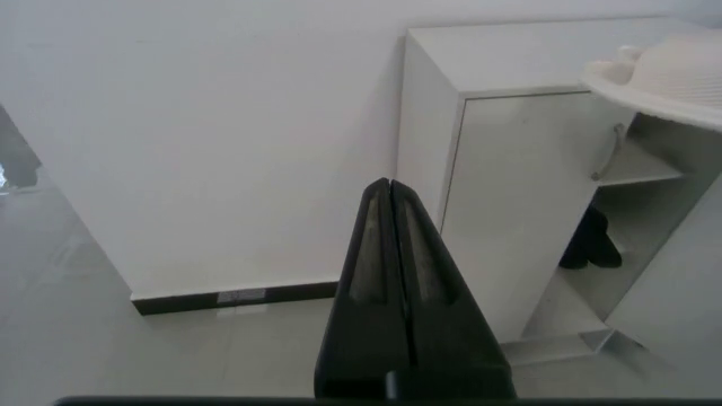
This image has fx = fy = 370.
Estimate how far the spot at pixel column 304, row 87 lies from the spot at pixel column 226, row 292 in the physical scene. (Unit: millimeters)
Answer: approximately 607 mm
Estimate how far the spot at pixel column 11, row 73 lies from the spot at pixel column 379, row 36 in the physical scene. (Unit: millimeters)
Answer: approximately 583 mm
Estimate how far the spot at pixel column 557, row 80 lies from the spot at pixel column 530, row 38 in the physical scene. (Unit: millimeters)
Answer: approximately 159 mm
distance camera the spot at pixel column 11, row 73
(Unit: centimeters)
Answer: approximately 56.8 cm
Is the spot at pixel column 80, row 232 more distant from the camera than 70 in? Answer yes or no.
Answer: no
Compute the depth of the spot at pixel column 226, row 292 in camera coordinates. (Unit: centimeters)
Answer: approximately 97.7 cm
